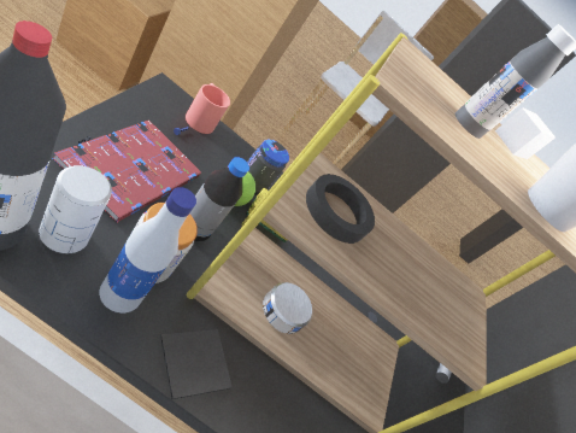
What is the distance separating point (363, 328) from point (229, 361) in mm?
302

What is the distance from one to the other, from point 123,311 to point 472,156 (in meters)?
0.500

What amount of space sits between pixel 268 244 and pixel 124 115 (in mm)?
373

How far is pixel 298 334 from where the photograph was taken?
0.778 metres

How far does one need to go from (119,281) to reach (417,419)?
48.5 centimetres

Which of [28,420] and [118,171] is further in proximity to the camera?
[118,171]

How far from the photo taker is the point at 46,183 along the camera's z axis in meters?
0.701

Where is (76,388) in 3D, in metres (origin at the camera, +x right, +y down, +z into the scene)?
(-0.191, 0.156, 0.411)

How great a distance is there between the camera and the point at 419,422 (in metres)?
0.685

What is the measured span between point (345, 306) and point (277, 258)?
16.6 cm

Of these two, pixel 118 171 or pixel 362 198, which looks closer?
pixel 362 198

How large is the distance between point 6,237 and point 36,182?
0.338 ft

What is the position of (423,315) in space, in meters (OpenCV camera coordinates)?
(0.193, 0.141, 0.635)

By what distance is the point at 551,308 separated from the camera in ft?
2.971

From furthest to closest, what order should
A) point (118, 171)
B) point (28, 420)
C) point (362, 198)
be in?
point (118, 171) > point (362, 198) > point (28, 420)

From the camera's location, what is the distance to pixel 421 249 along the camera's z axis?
2.431 ft

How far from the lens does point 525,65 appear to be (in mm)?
463

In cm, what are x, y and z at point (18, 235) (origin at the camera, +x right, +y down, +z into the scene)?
(-35.6, 2.6, 60.7)

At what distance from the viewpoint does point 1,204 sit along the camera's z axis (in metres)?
0.533

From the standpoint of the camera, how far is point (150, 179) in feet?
2.637

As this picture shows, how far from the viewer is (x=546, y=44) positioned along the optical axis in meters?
0.455

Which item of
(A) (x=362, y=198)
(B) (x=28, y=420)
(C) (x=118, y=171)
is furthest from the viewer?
(C) (x=118, y=171)
